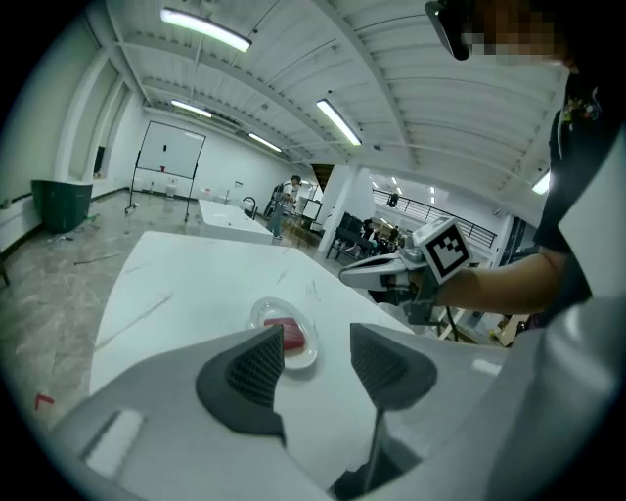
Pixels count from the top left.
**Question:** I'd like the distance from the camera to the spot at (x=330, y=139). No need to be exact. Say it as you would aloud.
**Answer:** one hundred twenty-seven inches

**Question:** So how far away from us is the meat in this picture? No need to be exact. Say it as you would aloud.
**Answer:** ten inches

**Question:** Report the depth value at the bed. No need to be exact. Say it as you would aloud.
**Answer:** can't see any bed

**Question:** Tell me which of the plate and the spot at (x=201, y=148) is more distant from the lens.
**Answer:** the spot at (x=201, y=148)

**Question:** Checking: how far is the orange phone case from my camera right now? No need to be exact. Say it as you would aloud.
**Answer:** not in view

